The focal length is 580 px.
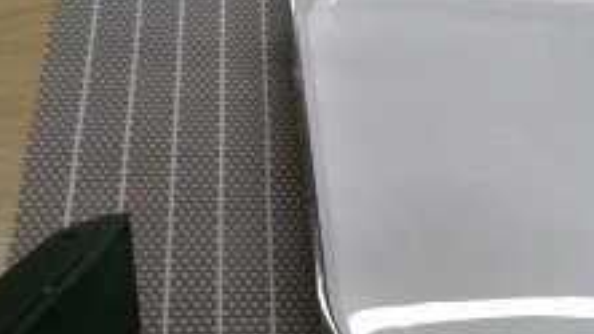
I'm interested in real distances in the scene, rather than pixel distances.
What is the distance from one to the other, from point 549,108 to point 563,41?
3.2cm

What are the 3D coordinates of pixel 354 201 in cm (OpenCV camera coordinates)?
(1.6, 1.0, 16.0)

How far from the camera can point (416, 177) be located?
16.6cm

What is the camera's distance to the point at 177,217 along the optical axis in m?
0.151

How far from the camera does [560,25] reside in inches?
8.11

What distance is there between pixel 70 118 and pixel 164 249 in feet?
0.151

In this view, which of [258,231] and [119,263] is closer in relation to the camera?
[119,263]

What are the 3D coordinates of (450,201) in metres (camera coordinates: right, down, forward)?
(0.044, 0.010, 0.164)

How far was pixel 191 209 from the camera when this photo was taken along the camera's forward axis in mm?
153

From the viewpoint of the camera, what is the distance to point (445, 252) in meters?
0.156

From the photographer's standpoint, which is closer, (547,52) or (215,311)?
(215,311)

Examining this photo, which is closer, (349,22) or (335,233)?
(335,233)

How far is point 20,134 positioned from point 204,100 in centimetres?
4.9

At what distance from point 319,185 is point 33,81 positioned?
0.084 meters

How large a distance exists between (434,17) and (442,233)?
8.1 cm

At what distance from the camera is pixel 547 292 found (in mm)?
153

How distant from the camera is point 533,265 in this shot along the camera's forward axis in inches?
6.18

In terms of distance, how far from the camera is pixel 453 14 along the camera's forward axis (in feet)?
0.659

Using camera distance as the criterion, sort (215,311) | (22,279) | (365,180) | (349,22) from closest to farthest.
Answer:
(22,279) → (215,311) → (365,180) → (349,22)

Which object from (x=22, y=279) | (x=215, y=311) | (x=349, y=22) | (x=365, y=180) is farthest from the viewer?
(x=349, y=22)

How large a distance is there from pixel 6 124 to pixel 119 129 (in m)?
0.029

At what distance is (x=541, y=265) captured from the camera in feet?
0.516

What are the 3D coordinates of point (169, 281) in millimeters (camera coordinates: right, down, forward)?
(-31, 28, 142)
